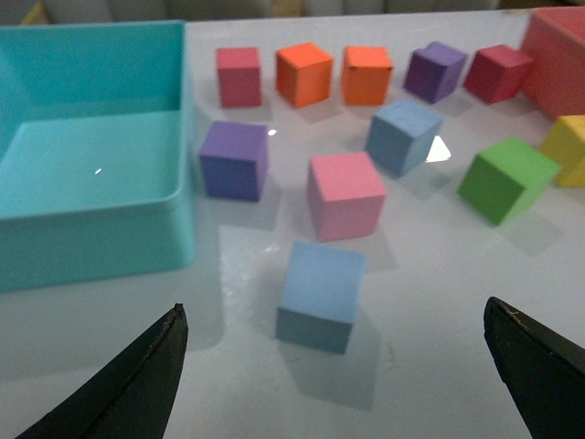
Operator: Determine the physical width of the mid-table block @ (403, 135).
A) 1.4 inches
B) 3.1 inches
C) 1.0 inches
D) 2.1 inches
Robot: B)
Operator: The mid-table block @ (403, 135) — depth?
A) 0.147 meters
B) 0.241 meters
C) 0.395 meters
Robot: C)
